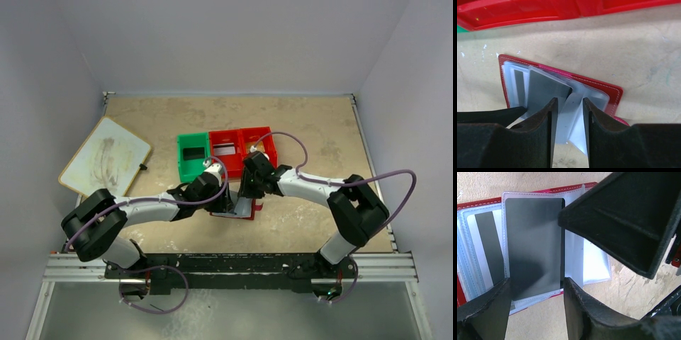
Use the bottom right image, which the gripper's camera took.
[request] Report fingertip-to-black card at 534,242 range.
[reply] 3.3 centimeters
